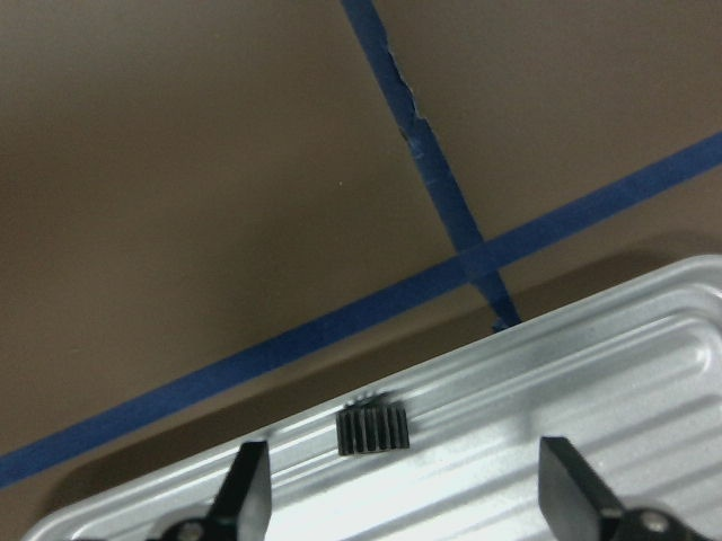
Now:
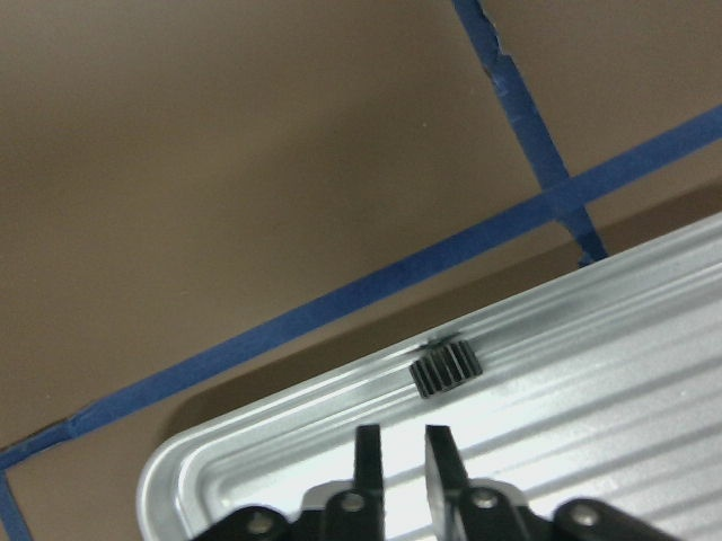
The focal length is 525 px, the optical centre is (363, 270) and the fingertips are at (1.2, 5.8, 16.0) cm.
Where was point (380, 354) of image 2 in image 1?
[297, 418]
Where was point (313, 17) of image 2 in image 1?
[231, 73]
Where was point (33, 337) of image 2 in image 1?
out of view
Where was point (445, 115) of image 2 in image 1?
[361, 175]
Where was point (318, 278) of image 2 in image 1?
[226, 338]
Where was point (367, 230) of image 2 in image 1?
[278, 288]
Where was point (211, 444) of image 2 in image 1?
[96, 523]
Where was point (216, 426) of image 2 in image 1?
[100, 502]
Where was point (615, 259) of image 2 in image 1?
[531, 324]
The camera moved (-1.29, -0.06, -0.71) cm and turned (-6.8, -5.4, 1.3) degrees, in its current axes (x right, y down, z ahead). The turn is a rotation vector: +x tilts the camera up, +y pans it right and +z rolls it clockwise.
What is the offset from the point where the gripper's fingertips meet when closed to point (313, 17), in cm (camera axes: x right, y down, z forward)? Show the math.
Match in image 1: (231, 73)
Lens distortion: small
Without the rotation = (231, 73) rotated by (6.8, 5.4, -1.3) degrees = (272, 6)
Disparity in x = 272 - 313 = -41 px
Pixels from centre = 272 - 363 = -91 px
Depth = (focal length * move right - pixels from centre * move ahead) / disparity = (525 * (-1.29) - (-91) * (-0.71)) / (-41) = (-677.25 - 64.61) / (-41) = -741.86 / (-41) = 18.1 cm
Right of the camera = (x - centre x) * depth / focal length = (313 - 363) * 18.1 / 525 = -1.7 cm
Down from the camera = (y - centre y) * depth / focal length = (17 - 270) * 18.1 / 525 = -8.7 cm
Offset = (right, down, depth) - fingertips = (-1.7, -8.7, 18.1) - (1.2, 5.8, 16.0) = (-2.9, -14.5, 2.1) cm
Between the fingers? no
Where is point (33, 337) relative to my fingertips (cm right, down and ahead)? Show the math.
Match in image 1: out of view, so can't triangulate
Depth by eye ~ 20.6 cm
Right of the camera = (x - centre x) * depth / focal length = (33 - 363) * 20.6 / 525 = -12.9 cm
Down from the camera = (y - centre y) * depth / focal length = (337 - 270) * 20.6 / 525 = 2.6 cm
Offset = (right, down, depth) - fingertips = (-12.9, 2.6, 20.6) - (1.2, 5.8, 16.0) = (-14.1, -3.2, 4.6) cm
Between the fingers? no
